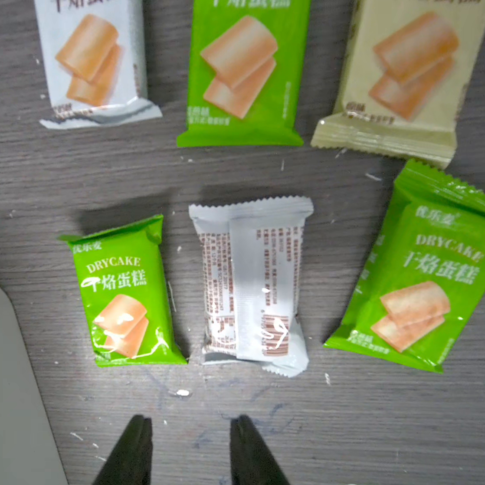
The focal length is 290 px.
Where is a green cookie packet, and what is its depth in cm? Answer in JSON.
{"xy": [247, 35], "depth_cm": 11.2}
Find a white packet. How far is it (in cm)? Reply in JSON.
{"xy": [91, 33], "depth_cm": 11.9}
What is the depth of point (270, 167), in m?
0.137
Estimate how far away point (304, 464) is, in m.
0.173
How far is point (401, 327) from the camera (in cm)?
13.3
